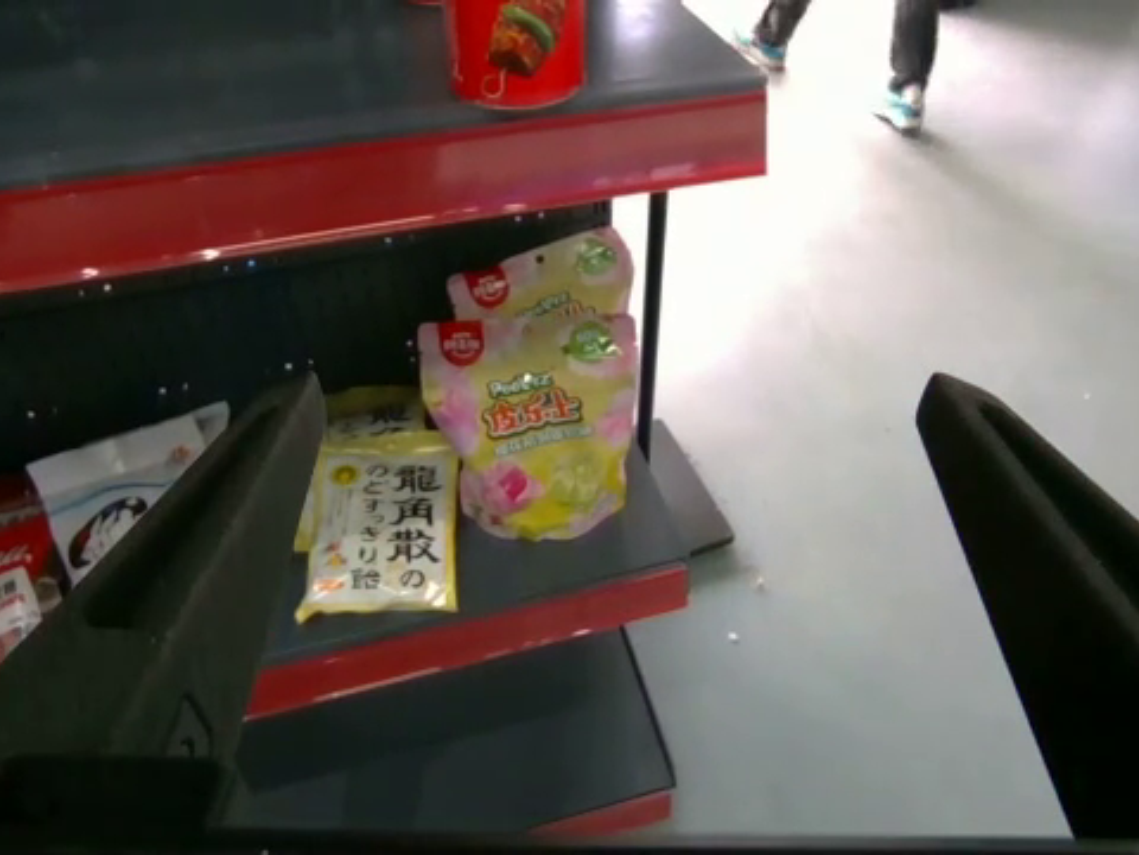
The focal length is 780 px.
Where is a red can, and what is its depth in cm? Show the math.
Position in the image: (516, 36)
Edge pixels: (452, 54), (584, 54)
Size in the image = 584 - 452 = 132 px
True size ≈ 6.1 cm
Distance = focal length · true size / size in the image = 780 · 6.1 / 132 = 36.0 cm
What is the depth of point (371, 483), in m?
0.720
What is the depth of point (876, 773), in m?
1.167
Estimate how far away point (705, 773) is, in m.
1.162
